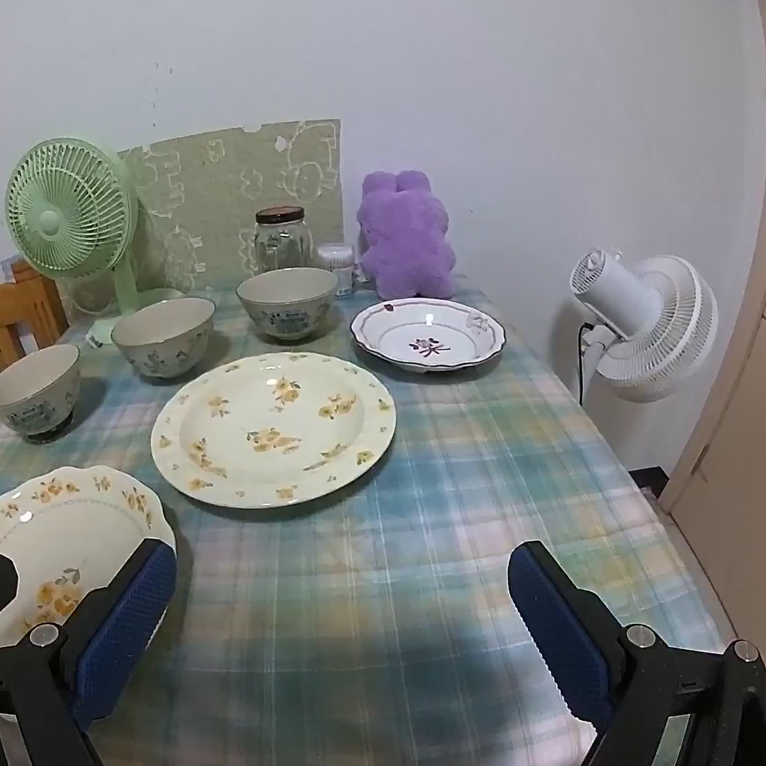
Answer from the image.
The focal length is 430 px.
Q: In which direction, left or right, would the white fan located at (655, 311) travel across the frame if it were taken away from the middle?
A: right
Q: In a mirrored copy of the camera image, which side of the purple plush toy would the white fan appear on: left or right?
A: left
